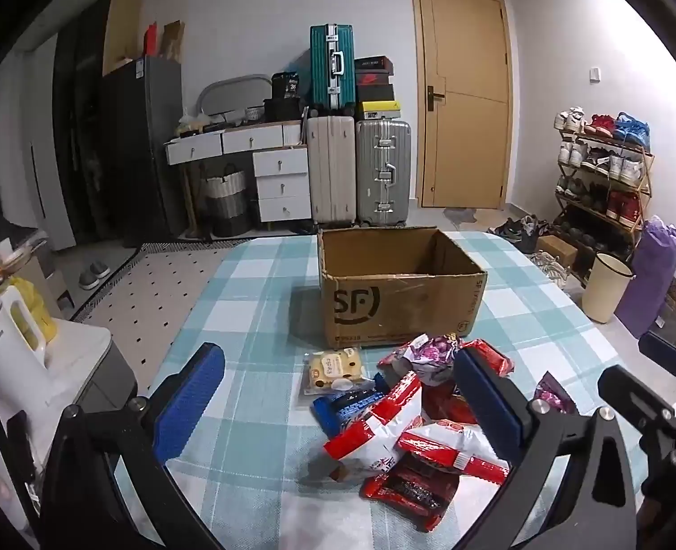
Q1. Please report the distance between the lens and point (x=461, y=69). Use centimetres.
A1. 211.9 centimetres from the camera.

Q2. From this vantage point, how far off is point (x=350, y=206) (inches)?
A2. It's 82.8 inches away.

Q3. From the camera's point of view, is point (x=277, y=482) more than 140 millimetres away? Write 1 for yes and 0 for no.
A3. 1

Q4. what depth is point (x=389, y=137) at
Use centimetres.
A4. Roughly 181.1 centimetres from the viewpoint.

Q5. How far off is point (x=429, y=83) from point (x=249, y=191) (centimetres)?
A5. It's about 206.9 centimetres.

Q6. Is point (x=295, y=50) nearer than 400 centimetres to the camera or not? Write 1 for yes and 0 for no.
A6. 1

